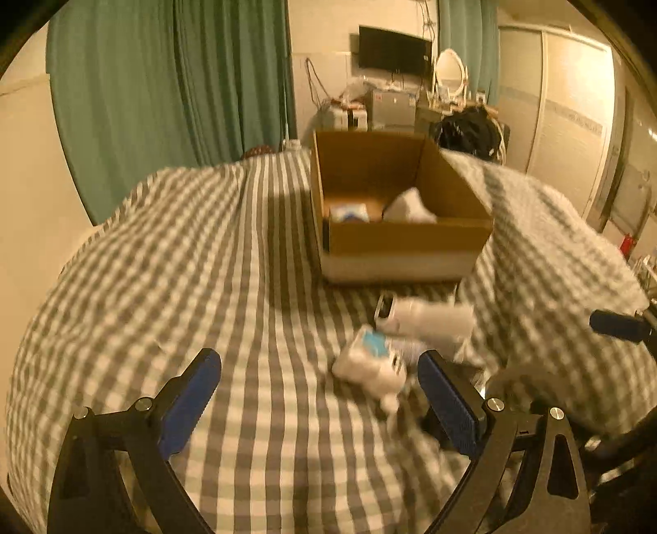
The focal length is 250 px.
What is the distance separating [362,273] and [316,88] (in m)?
2.145

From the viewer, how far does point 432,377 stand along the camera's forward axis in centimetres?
9.1

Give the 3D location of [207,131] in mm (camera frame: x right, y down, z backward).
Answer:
(-968, -1294, -1765)

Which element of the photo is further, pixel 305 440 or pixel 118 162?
pixel 118 162

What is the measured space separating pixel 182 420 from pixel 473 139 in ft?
5.220

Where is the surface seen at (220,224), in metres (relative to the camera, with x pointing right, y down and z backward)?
(-0.134, -0.076, -0.321)

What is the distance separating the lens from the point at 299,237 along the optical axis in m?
0.337

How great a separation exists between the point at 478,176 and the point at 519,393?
469mm

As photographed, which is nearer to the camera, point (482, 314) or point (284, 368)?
point (284, 368)

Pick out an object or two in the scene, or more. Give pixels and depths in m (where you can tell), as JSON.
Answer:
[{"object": "grey-checked bedspread", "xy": [164, 267], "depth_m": 0.216}, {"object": "TV", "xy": [394, 51]}, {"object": "blue-and-white pack", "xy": [349, 212]}, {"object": "brown cardboard box", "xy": [411, 242], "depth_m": 0.230}, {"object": "blue label", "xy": [374, 343], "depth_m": 0.186}, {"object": "white tube", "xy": [431, 318], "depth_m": 0.220}]

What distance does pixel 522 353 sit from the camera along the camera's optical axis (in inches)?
6.72

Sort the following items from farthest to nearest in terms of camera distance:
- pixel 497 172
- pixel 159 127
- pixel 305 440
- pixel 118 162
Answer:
pixel 159 127
pixel 118 162
pixel 497 172
pixel 305 440

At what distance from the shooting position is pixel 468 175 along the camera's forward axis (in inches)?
17.28

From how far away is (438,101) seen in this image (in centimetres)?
167.9

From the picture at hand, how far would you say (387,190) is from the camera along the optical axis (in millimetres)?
412

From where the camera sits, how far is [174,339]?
0.572 ft

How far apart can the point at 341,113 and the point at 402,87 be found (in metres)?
0.864

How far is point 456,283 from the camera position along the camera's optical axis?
287mm
